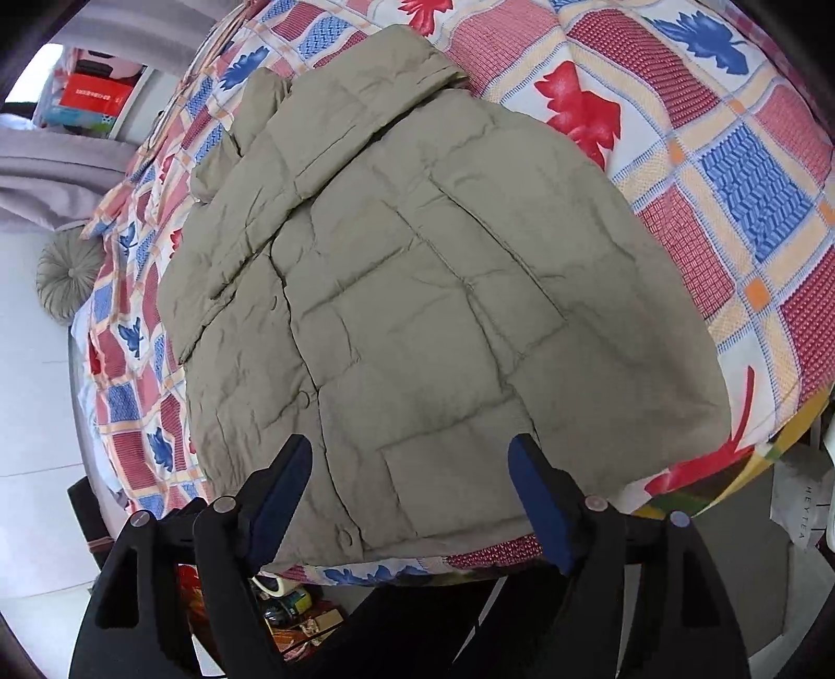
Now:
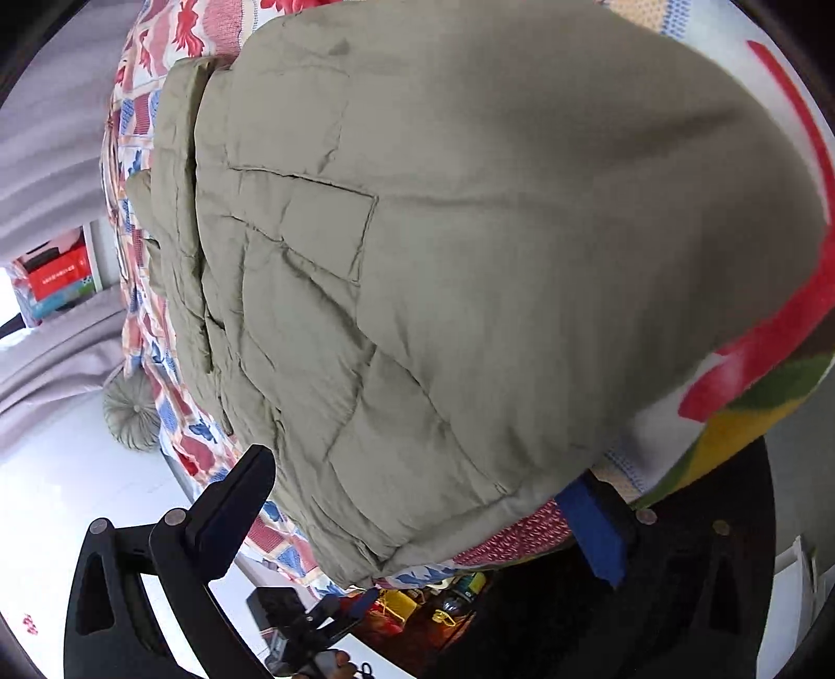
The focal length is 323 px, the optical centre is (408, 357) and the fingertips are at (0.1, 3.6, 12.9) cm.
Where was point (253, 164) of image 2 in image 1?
[466, 205]
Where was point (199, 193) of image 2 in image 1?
[365, 162]
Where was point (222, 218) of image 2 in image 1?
[385, 206]
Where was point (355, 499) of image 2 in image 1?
[400, 494]
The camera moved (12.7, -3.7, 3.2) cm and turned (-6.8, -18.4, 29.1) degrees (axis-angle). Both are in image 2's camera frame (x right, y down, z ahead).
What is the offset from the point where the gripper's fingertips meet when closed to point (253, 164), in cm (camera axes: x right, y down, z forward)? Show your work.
Same point in image 1: (466, 205)
Lens distortion: too large to triangulate
Estimated depth ≈ 14.0 cm
Right of the camera ≈ -8.6 cm
Down from the camera ≈ -10.7 cm
Offset = (right, down, depth) − fingertips = (-8.6, -10.7, 14.0) − (0.1, 3.6, 12.9) = (-8.7, -14.3, 1.1) cm
Between the fingers? no
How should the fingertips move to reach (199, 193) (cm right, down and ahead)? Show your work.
Same point in image 1: (365, 162)
Lens distortion: too large to triangulate
Estimated depth ≈ 20.5 cm
Right of the camera ≈ -17.8 cm
Down from the camera ≈ -14.0 cm
Offset = (right, down, depth) − fingertips = (-17.8, -14.0, 20.5) − (0.1, 3.6, 12.9) = (-17.9, -17.6, 7.6) cm
Between the fingers? no
